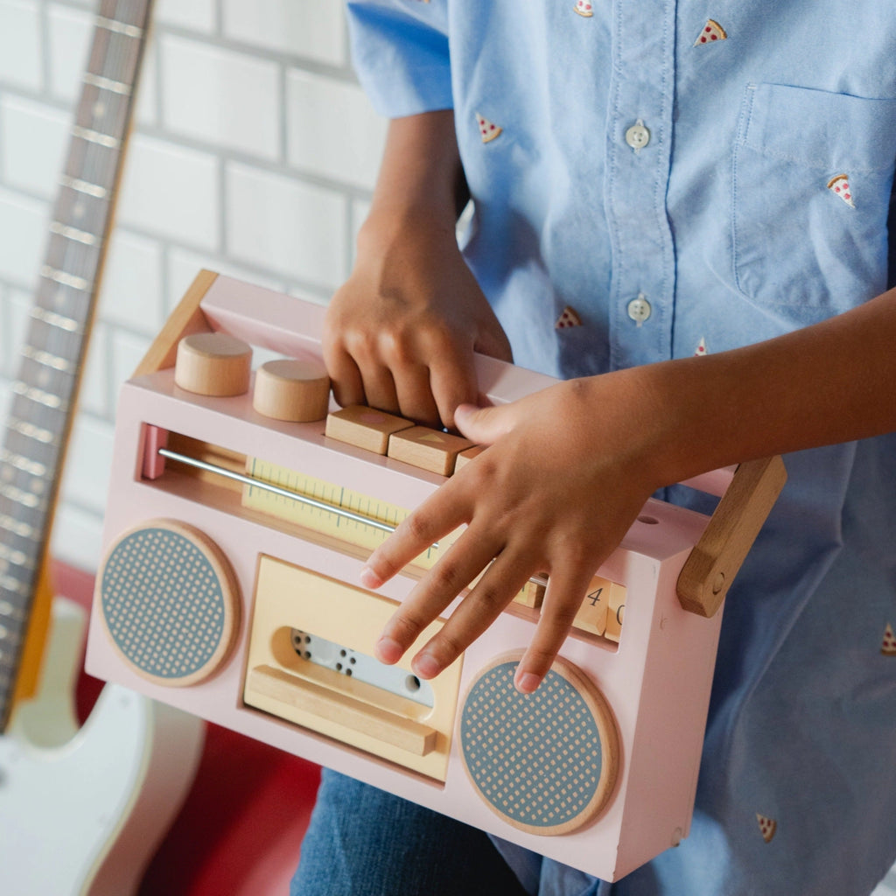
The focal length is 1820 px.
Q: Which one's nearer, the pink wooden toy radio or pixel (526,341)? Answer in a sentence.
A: Of the pink wooden toy radio and pixel (526,341), the lower depth value goes to the pink wooden toy radio.
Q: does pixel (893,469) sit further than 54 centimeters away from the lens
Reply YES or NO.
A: YES
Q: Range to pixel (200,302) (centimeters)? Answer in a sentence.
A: The depth of pixel (200,302) is 74.3 centimeters.
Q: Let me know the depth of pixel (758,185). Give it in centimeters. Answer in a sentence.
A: Looking through the camera, pixel (758,185) is about 71.6 centimeters away.
